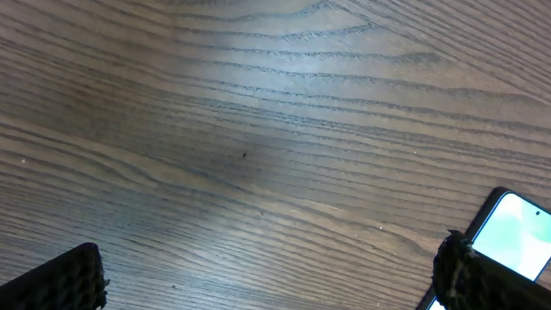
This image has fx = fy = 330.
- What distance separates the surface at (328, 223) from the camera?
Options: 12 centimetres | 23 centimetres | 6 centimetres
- 23 centimetres
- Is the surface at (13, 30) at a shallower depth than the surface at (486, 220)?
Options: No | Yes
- Yes
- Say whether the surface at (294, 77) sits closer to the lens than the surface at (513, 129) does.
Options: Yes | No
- Yes
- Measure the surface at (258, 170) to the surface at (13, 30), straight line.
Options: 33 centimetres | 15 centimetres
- 15 centimetres
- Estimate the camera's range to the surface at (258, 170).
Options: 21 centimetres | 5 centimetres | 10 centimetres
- 21 centimetres
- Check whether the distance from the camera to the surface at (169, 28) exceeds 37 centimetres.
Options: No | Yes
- No
